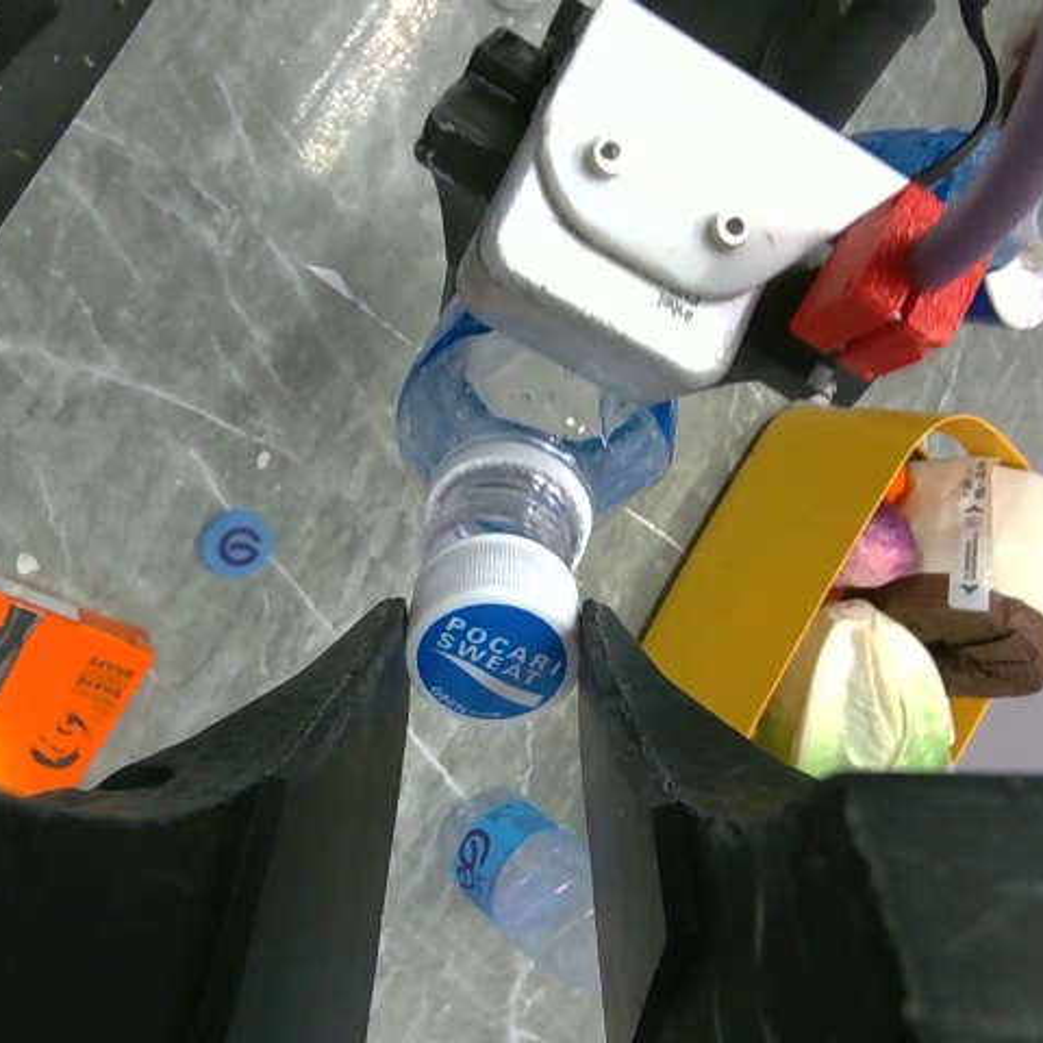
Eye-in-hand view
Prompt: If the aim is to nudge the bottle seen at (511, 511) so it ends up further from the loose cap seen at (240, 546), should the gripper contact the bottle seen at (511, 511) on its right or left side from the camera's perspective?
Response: left

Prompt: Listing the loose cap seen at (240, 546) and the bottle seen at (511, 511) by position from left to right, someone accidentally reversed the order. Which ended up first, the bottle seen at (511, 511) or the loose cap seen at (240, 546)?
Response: the bottle

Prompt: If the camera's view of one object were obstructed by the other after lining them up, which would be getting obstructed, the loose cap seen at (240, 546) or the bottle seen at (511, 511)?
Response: the loose cap

